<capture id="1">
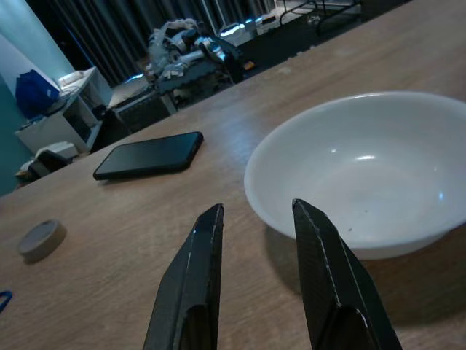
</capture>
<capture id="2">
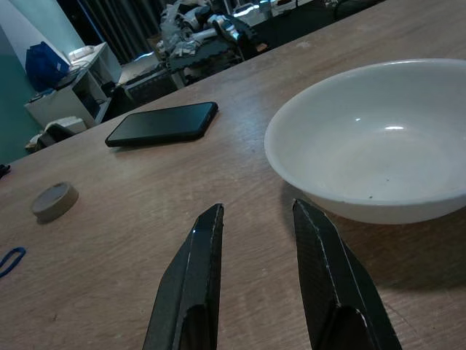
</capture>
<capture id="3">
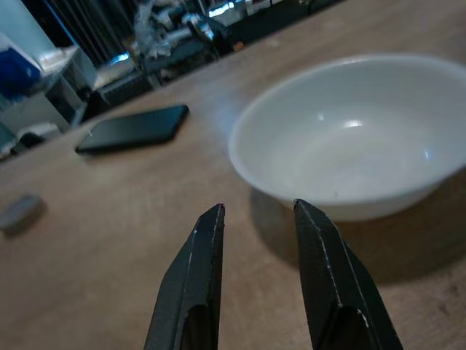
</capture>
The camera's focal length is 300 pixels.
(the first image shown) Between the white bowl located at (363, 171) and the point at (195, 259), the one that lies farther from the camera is the white bowl located at (363, 171).
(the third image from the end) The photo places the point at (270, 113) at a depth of 0.39 metres.
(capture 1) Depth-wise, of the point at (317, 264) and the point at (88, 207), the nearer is the point at (317, 264).
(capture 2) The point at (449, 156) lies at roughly 0.20 metres from the camera.
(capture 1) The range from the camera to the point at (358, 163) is 0.24 metres.
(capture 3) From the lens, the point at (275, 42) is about 0.46 metres away.
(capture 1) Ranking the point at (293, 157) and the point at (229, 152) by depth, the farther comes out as the point at (229, 152).
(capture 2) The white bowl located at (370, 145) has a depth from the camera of 0.23 metres.
